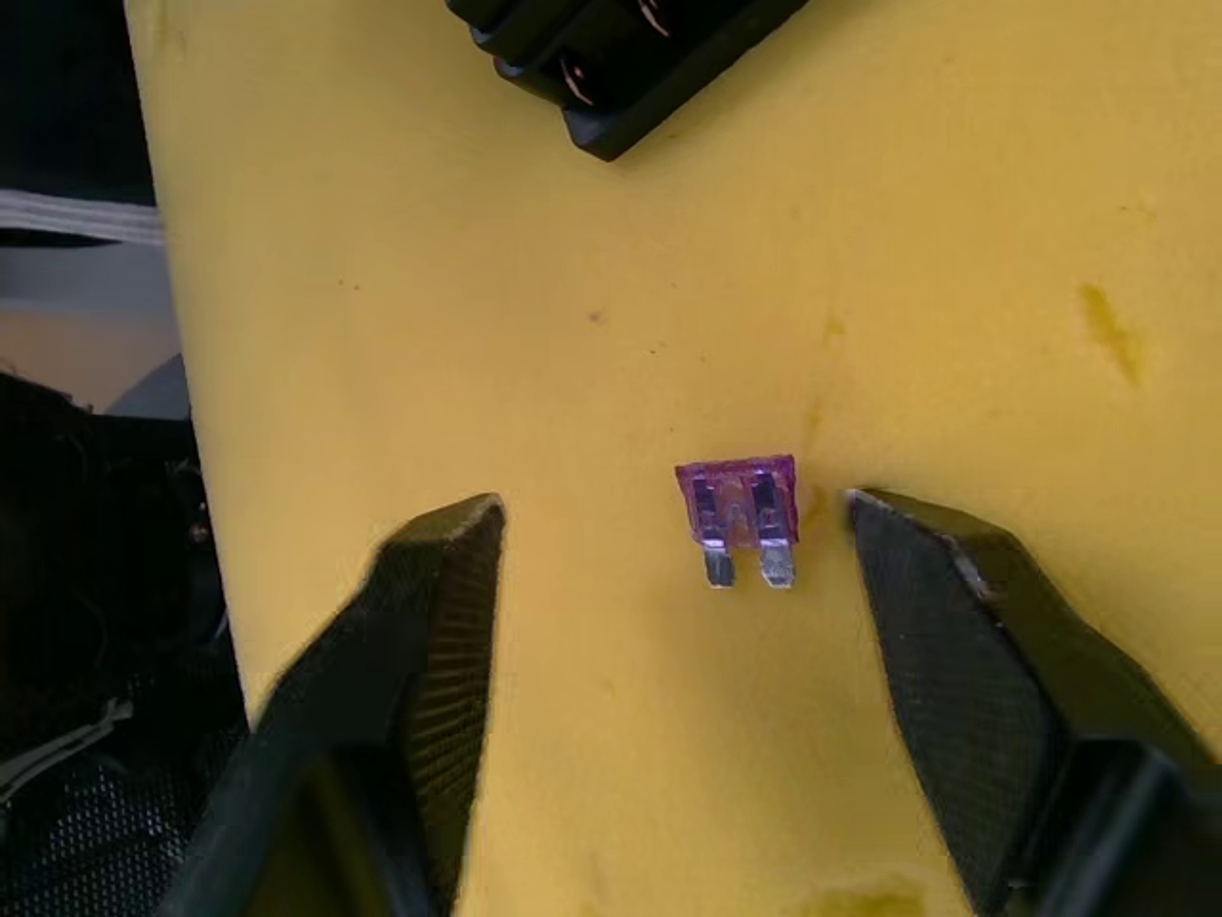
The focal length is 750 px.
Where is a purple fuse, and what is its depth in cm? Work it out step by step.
Pixel: (739, 501)
Endpoints: (691, 529), (797, 520)
Size in the image = sqrt((797 - 691)^2 + (529 - 520)^2) = 106 px
Actual size: about 1.5 cm
Distance = focal length * actual size / size in the image = 750 * 1.5 / 106 = 10.6 cm
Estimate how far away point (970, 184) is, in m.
0.091
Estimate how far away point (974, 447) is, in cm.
9.0
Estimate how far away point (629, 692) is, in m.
0.121
